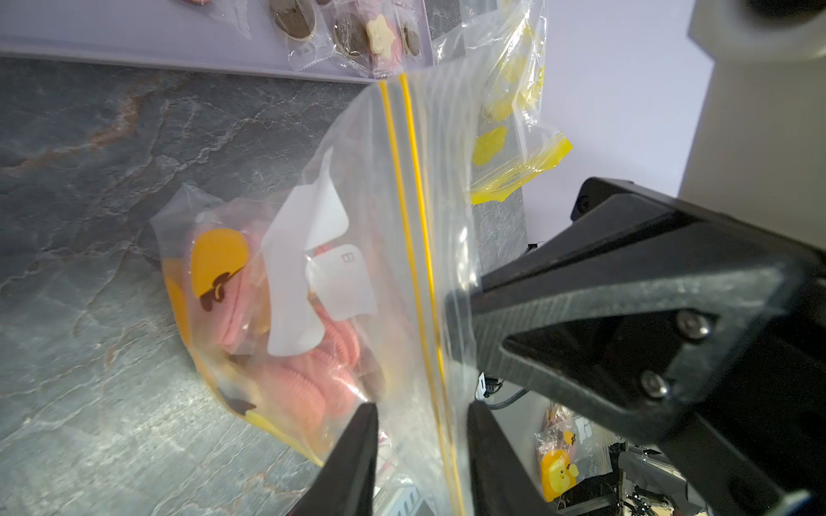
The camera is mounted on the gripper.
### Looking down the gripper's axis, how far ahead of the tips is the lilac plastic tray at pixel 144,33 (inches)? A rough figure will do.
5

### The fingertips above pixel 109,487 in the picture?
yes

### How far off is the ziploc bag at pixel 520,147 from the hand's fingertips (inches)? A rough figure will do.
13

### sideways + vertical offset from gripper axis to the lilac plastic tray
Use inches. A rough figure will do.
6 to the left; 5 up

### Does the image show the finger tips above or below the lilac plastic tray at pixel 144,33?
below

